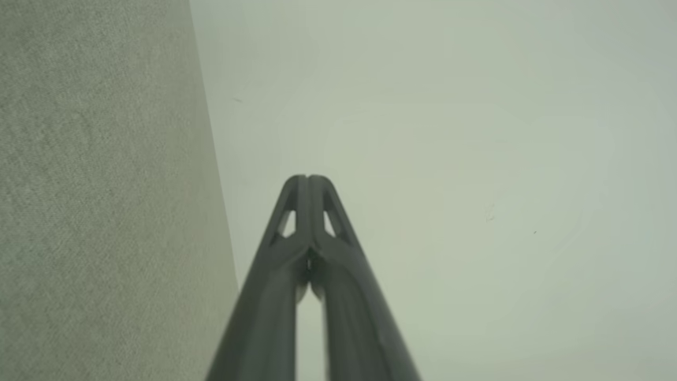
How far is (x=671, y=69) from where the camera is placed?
546 millimetres

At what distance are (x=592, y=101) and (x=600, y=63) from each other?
5.4 centimetres

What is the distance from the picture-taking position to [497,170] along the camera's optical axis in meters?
0.620

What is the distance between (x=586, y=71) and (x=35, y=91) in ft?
2.094

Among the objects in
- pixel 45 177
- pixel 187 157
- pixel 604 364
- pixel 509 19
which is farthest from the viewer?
pixel 604 364

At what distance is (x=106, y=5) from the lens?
197mm

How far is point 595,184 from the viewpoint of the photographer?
0.635 m

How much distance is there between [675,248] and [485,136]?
0.419 meters

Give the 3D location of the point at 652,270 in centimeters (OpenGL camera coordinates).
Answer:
(56.1, -14.2, -72.4)

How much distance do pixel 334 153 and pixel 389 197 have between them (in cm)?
11.7

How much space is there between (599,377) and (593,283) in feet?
0.950

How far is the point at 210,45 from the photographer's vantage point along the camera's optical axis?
1.819 ft

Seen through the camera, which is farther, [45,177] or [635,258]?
[635,258]

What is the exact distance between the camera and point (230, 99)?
604 millimetres

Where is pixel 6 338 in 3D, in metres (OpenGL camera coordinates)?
(-0.137, -0.062, -0.139)

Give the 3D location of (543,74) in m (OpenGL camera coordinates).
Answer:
(0.287, 0.164, -0.556)

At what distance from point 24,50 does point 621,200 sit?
2.569 feet

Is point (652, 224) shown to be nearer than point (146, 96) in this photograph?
No

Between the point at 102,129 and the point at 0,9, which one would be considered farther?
the point at 102,129

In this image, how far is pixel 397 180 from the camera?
621 mm

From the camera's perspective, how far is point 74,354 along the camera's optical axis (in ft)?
0.602

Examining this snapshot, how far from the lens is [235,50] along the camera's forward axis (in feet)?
1.845

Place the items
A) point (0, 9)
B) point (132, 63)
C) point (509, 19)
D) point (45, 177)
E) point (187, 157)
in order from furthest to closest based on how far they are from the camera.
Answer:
point (509, 19) > point (187, 157) > point (132, 63) > point (45, 177) > point (0, 9)
